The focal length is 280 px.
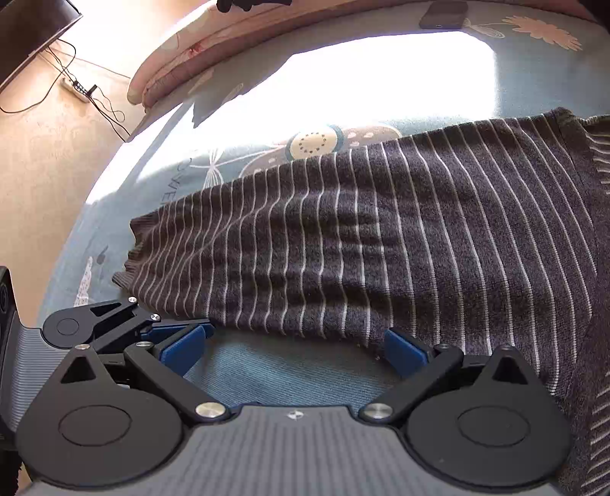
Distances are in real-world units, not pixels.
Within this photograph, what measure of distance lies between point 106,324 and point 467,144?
0.307m

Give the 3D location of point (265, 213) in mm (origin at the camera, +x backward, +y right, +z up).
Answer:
(-245, -27, 44)

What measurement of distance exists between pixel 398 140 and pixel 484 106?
10.4 cm

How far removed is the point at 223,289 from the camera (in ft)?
0.770

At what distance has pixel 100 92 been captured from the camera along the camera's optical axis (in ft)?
3.232

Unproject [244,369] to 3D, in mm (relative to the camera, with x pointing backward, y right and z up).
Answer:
(-198, -39, -79)

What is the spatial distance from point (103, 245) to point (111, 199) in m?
0.150

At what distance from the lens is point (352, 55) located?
33.2 cm

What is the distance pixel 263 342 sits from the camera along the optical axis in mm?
201

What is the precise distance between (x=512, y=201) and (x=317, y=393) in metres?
0.183

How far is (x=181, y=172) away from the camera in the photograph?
0.374 meters

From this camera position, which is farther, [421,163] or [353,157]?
[353,157]

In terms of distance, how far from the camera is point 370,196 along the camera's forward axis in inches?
8.18

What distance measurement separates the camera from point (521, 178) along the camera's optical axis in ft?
0.502

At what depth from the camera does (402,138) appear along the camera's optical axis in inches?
8.52

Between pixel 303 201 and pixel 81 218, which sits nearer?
pixel 303 201

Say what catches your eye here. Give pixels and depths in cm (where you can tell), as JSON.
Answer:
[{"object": "dark phone", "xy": [444, 15]}, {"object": "power strip", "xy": [77, 89]}, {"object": "ribbed cuff", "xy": [129, 260], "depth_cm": 33.9}]

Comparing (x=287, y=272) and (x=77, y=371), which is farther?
(x=287, y=272)
